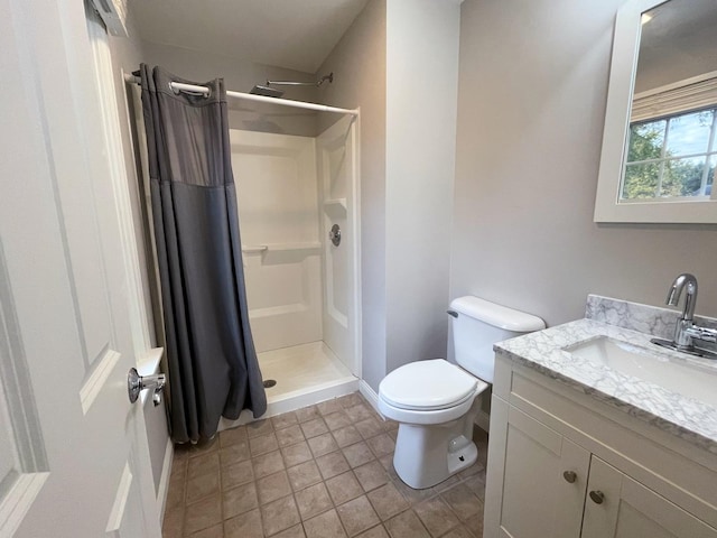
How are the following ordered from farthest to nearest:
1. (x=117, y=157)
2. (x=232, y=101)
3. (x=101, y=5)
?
(x=232, y=101)
(x=117, y=157)
(x=101, y=5)

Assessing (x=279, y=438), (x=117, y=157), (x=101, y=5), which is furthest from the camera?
(x=279, y=438)

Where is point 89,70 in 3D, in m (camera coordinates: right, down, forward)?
(-0.53, -0.39, 0.61)

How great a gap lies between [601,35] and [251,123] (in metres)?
2.07

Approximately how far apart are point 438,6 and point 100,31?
1.50 meters

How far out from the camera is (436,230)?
5.93 ft

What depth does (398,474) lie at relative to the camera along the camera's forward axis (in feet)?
4.80

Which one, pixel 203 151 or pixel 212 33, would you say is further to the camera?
pixel 212 33

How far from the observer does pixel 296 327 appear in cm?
270

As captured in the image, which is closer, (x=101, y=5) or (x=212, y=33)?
(x=101, y=5)

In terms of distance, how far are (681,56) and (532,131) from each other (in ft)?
1.53

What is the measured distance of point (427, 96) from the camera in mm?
1646

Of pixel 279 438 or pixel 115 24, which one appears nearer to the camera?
pixel 115 24

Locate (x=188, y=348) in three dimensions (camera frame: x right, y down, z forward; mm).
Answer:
(-851, 396, 1543)

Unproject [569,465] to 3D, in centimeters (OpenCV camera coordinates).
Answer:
(56, 52, 81)

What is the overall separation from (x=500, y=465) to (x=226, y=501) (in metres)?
1.15

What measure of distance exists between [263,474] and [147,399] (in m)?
0.68

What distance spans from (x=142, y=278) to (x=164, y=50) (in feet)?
5.37

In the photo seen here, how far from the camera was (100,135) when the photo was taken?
64 centimetres

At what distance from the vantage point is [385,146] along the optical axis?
1.60m

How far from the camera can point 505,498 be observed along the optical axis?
3.33 feet

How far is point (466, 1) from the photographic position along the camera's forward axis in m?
1.59

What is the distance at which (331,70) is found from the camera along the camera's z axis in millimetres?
2146
